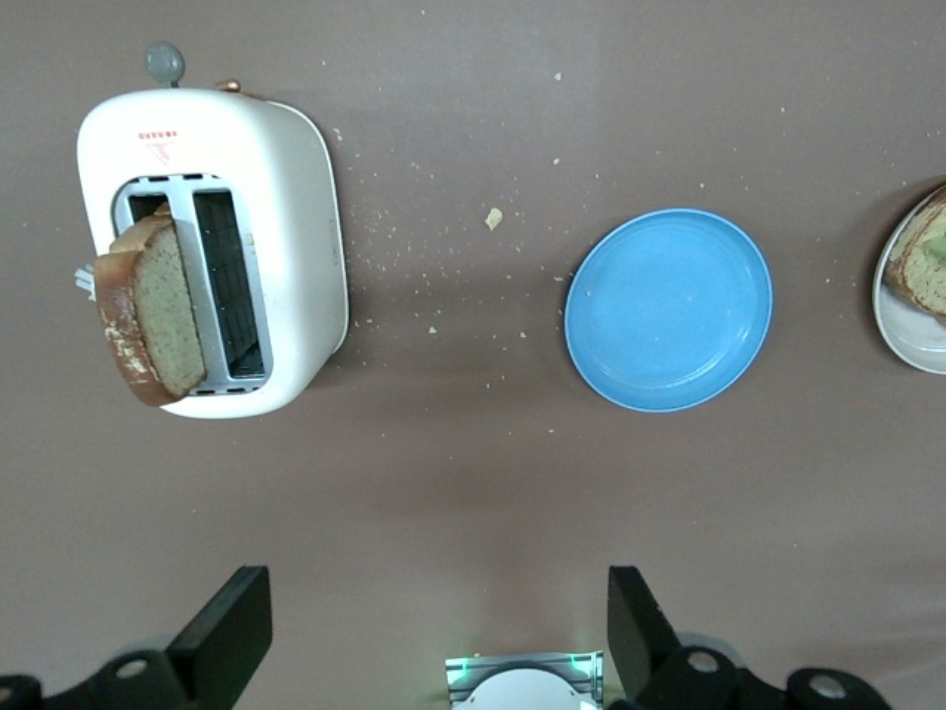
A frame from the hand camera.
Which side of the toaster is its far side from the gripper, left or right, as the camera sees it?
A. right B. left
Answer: B
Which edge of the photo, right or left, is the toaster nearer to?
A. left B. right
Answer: A
